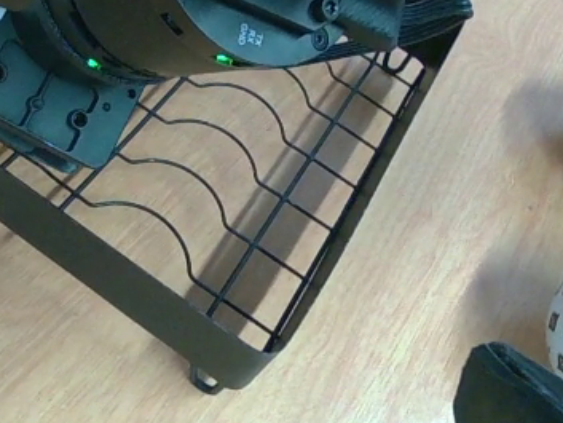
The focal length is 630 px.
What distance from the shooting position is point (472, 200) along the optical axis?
430 millimetres

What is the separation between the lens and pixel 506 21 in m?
0.55

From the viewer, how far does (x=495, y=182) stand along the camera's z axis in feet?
1.46

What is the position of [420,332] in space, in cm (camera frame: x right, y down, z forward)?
(7.6, 6.7, 36.5)

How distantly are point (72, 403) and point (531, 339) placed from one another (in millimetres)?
264

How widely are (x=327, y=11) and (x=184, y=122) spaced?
25.1 cm

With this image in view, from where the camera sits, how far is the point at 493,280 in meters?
0.40

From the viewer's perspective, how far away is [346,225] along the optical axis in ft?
1.07

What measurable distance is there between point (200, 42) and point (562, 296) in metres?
0.27

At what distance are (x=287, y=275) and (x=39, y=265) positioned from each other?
133mm

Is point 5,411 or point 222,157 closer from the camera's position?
point 5,411

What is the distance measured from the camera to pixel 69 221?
24.4cm

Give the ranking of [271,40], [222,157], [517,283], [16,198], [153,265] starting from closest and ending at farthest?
[271,40]
[16,198]
[153,265]
[222,157]
[517,283]

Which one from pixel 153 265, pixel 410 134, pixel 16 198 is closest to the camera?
pixel 16 198

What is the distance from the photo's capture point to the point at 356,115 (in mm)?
426

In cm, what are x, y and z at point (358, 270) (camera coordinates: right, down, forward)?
(4.3, 3.3, 37.1)

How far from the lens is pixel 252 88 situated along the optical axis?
0.41m

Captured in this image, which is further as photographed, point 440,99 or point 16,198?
point 440,99

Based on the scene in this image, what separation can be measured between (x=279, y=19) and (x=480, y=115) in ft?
1.24

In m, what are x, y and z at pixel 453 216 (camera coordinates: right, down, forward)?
(0.109, 0.002, 0.417)

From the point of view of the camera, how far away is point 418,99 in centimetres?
38.8

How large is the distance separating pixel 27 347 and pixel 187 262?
0.09 meters

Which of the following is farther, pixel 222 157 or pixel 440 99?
pixel 440 99
